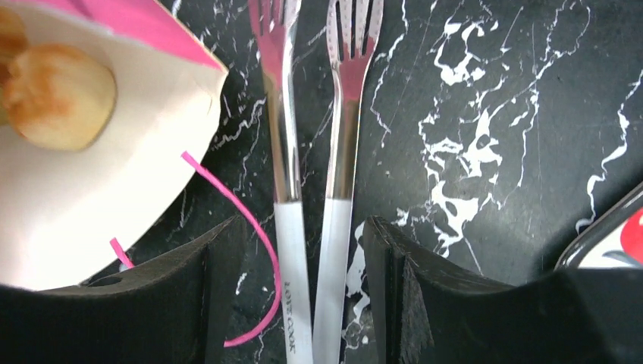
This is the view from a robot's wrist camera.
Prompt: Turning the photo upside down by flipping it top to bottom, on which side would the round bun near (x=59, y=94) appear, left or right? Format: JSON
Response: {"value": "left"}

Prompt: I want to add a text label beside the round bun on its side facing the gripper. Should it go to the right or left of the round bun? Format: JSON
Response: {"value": "right"}

